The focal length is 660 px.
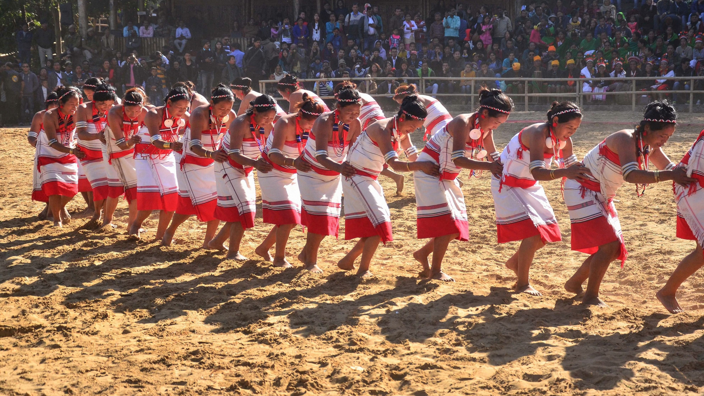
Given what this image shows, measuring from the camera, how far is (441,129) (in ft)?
18.7

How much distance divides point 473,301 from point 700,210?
5.54 feet

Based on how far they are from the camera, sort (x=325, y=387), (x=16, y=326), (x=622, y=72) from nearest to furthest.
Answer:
1. (x=325, y=387)
2. (x=16, y=326)
3. (x=622, y=72)

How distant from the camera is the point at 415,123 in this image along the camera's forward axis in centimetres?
528

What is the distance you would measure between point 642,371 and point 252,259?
361 cm

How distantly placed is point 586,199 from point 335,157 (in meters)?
2.04

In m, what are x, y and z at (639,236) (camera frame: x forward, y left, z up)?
(6.86, -2.98, -0.40)

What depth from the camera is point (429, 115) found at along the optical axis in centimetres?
772

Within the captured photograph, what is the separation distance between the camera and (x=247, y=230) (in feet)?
25.3

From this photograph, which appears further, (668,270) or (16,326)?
(668,270)

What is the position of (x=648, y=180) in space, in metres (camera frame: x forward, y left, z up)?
(4.46, -2.00, 0.12)

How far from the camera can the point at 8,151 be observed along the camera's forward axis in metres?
13.4

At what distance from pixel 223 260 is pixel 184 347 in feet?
6.86

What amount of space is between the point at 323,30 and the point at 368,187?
13.8m

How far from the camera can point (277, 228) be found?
5.98 m

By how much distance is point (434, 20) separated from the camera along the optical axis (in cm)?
1784

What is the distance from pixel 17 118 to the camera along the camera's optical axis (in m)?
17.1

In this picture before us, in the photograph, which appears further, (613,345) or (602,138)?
(602,138)

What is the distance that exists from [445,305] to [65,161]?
5.22 metres

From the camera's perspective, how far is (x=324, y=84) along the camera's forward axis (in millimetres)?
16453

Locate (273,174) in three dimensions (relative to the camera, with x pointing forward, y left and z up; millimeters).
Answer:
(5934, 702, 208)

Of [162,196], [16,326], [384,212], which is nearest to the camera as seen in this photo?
[16,326]
